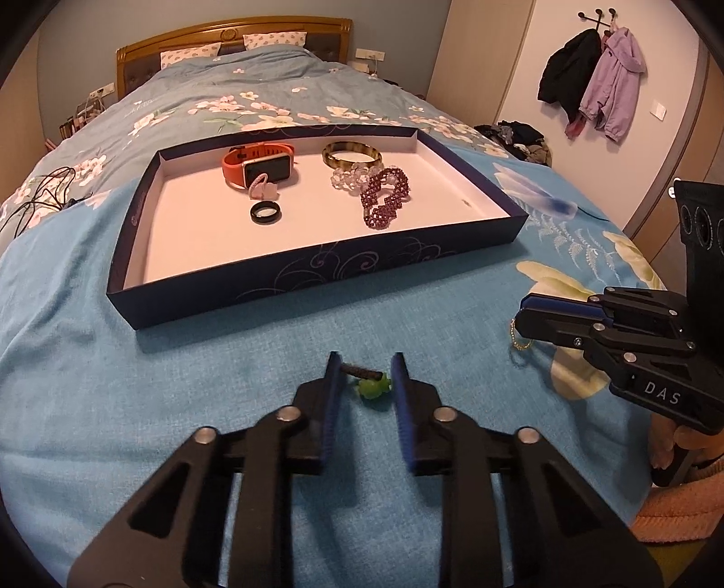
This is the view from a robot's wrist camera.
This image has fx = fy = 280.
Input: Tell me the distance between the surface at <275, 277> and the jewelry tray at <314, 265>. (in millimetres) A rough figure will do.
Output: 21 millimeters
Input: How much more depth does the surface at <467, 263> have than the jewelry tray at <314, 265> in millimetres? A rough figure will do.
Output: 52 millimeters
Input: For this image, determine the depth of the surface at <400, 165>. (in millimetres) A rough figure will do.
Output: 279 millimeters
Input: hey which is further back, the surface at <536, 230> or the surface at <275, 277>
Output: The surface at <536, 230>
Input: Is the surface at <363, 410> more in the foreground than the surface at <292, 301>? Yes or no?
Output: Yes
